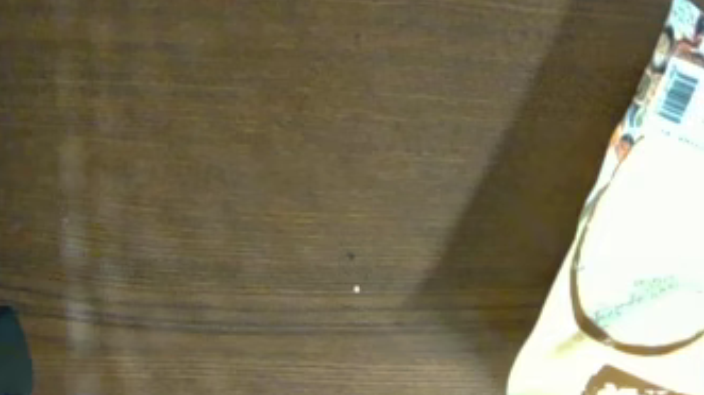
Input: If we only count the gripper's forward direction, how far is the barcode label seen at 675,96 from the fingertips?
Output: Roughly 21.7 cm ahead of the tips.
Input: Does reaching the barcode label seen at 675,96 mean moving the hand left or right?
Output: Right for the barcode label seen at 675,96.
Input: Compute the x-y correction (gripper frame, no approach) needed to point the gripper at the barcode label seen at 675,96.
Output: Move the gripper 14.0 cm to the right and 6.9 cm down.
